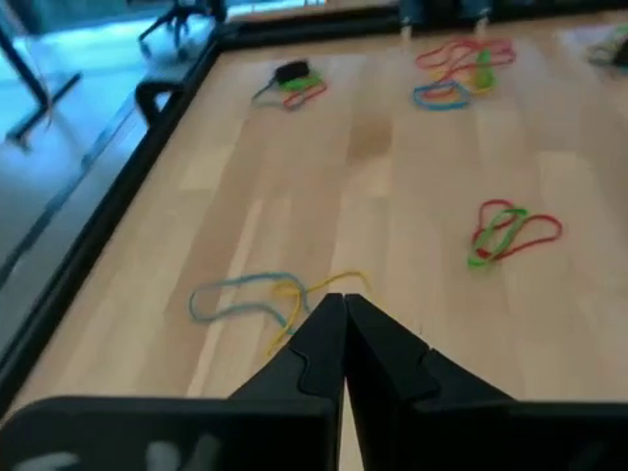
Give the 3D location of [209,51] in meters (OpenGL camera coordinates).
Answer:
(-0.174, 0.306, -0.704)

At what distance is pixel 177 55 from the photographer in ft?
10.596

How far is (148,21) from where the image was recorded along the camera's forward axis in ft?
12.360

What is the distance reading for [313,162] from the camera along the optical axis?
1.561ft

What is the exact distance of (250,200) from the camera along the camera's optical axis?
45.0 centimetres

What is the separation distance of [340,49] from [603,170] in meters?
0.421

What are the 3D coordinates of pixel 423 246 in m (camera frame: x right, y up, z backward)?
(0.094, -0.010, -0.369)

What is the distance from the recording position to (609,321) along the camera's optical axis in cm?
29.7

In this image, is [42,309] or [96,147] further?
[96,147]

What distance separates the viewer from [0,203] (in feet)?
7.434

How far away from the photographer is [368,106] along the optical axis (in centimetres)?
53.5

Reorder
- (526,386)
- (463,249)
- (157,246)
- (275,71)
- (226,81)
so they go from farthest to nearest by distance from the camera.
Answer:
(226,81), (275,71), (157,246), (463,249), (526,386)

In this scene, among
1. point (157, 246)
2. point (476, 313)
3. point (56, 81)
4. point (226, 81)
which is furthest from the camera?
point (56, 81)

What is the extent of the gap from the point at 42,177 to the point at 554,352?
2726 millimetres

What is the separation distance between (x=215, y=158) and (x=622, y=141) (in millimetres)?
433

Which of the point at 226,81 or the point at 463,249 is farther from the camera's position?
the point at 226,81

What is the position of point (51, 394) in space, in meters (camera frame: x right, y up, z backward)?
(-0.210, -0.127, -0.332)

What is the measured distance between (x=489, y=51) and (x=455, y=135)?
0.195 metres

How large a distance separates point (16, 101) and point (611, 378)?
12.969ft

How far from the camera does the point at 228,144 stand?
530mm

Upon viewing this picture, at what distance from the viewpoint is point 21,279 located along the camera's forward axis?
5.864 feet

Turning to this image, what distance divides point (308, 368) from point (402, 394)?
0.015m
